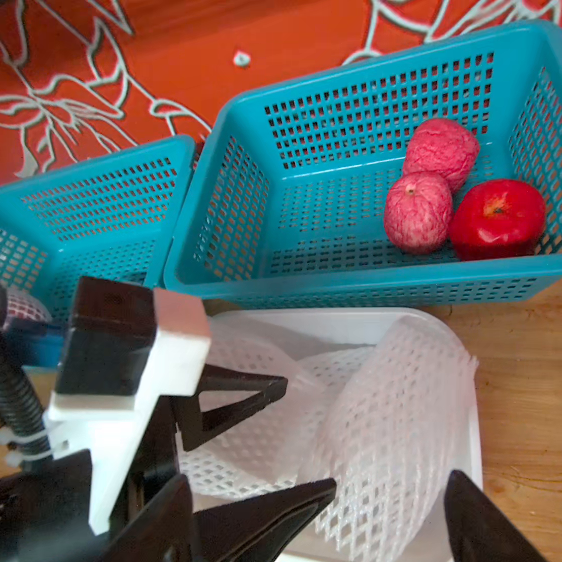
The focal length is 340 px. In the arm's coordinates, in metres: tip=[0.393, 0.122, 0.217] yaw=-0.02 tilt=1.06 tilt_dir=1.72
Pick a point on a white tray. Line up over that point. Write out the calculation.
White tray: pixel (306, 332)
Spot straight below the gripper: (381, 513)
Error right in the image ≈ -0.060 m
Error up in the image ≈ 0.129 m
Image right, in the arm's axes = (cos(yaw), sin(yaw)) = (cos(-0.02), sin(-0.02)) = (1.000, -0.020)
Image up, in the arm's axes = (-sin(yaw), cos(yaw)) = (0.020, 1.000)
Move = error right * image right + error up * image up = -0.060 * (1.000, -0.020) + 0.129 * (0.020, 1.000) = (-0.057, 0.130) m
New position = tip + move = (0.393, 0.122) + (-0.057, 0.130) = (0.336, 0.252) m
Distance to move = sqrt((-0.057)^2 + 0.130^2) = 0.142 m
Lined up before the move (within 0.02 m)? 0.142 >= 0.02, so no
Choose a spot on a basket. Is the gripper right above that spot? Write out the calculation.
Basket: pixel (278, 235)
Spot straight below the gripper: (381, 513)
Error right in the image ≈ -0.114 m
Error up in the image ≈ 0.282 m
Image right, in the arm's axes = (cos(yaw), sin(yaw)) = (cos(-0.02), sin(-0.02)) = (1.000, -0.020)
Image up, in the arm's axes = (-sin(yaw), cos(yaw)) = (0.020, 1.000)
Move = error right * image right + error up * image up = -0.114 * (1.000, -0.020) + 0.282 * (0.020, 1.000) = (-0.108, 0.284) m
New position = tip + move = (0.393, 0.122) + (-0.108, 0.284) = (0.285, 0.406) m
Distance to move = sqrt((-0.108)^2 + 0.284^2) = 0.304 m
Lined up (within 0.02 m)? 0.304 >= 0.02, so no
